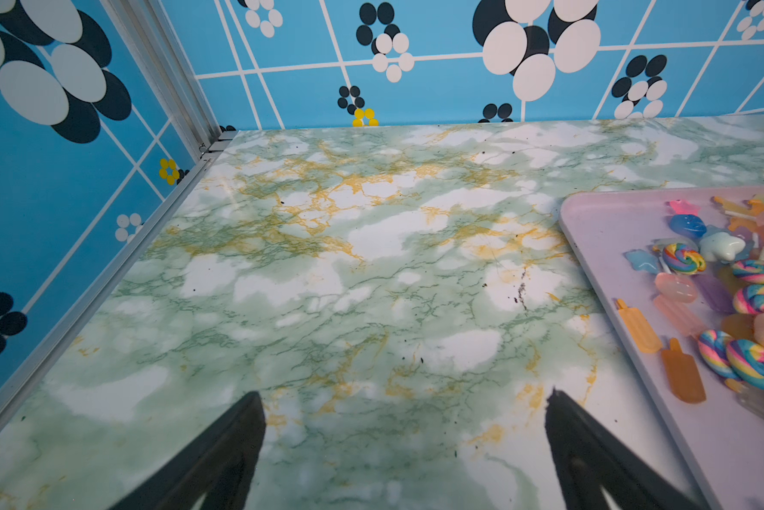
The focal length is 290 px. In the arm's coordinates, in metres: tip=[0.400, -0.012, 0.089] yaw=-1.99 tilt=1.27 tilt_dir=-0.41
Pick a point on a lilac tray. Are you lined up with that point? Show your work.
Lilac tray: at (738, 453)
Going straight down, the gripper lands at: (403, 465)
Error right in the image: about 0.171 m
Error up in the image: about 0.002 m
Image right, in the arm's axes = (cos(yaw), sin(yaw)) = (cos(-1.99), sin(-1.99)) = (-0.407, -0.913)
Image up, in the arm's axes = (-sin(yaw), cos(yaw)) = (0.913, -0.407)
Move = error right * image right + error up * image up = 0.171 * (-0.407, -0.913) + 0.002 * (0.913, -0.407) = (-0.068, -0.157) m
New position = tip + move = (0.400, -0.012) + (-0.068, -0.157) = (0.332, -0.169) m
Distance to move = sqrt((-0.068)^2 + (-0.157)^2) = 0.171 m
Lined up (within 0.02 m)? 0.171 >= 0.02, so no
